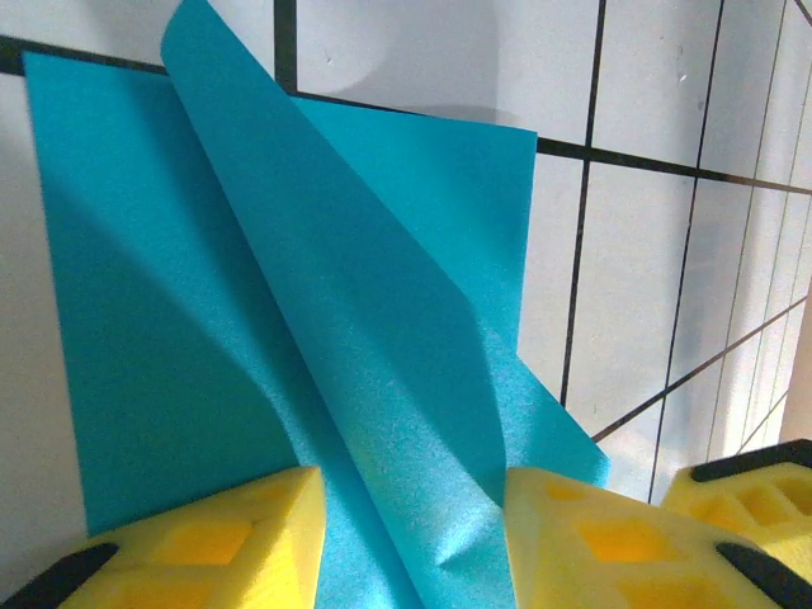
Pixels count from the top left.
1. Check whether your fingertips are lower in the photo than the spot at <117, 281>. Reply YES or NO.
YES
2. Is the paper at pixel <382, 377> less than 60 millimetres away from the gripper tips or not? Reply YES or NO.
YES
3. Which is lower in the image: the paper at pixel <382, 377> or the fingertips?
the fingertips
